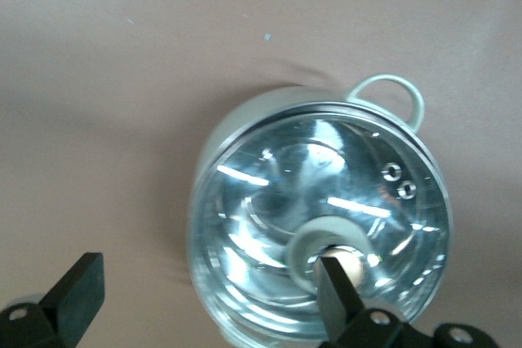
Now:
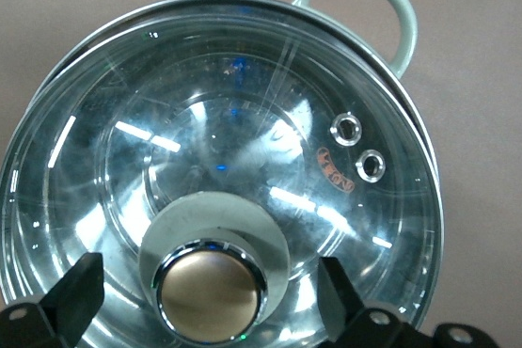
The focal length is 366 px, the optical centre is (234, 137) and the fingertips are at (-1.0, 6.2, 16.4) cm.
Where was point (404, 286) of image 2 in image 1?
[429, 254]
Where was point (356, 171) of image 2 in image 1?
[398, 193]
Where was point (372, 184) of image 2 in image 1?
[407, 200]
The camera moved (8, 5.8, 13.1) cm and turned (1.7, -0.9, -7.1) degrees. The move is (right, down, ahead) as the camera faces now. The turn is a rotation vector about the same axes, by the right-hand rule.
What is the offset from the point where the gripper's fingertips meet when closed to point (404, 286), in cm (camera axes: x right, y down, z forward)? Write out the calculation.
Same point in image 1: (429, 254)
Lens distortion: small, but the shift is too small to rely on once the turn is undone
Depth by eye ~ 20.4 cm
Right of the camera ~ 9.6 cm
Down from the camera ~ 8.4 cm
Offset = (right, down, depth) - fingertips = (9.6, 8.4, 20.4) - (-1.0, 6.2, 16.4) = (10.6, 2.2, 4.0) cm
Is that point where the fingertips would close? no
